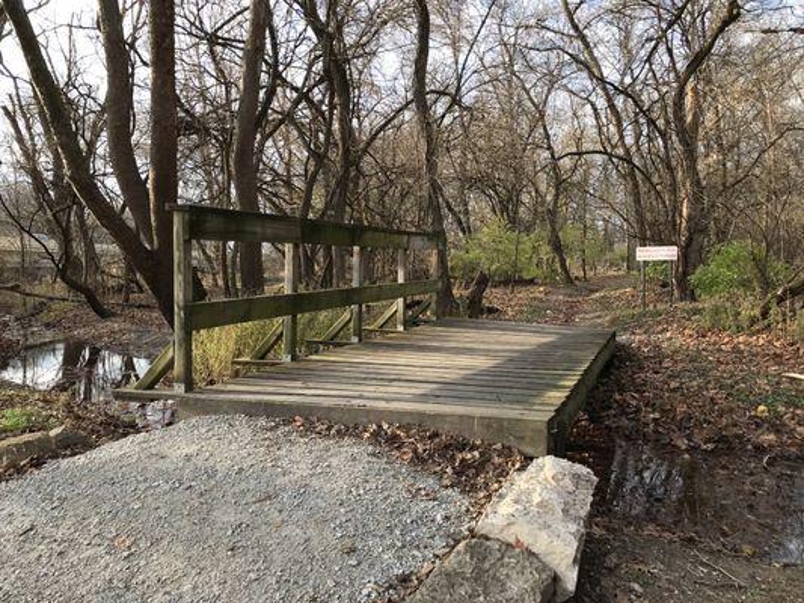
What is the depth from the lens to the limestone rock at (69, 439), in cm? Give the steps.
Opposite edges: (50, 441), (86, 434)
Actual span across the view ~ 23.3 cm
Apparent span = sqrt((86 - 50)**2 + (441 - 434)**2) = 37 px
Focal length ~ 690 px
Depth = focal length * actual span / apparent span = 690 * 23.3 / 37 = 434.5 cm
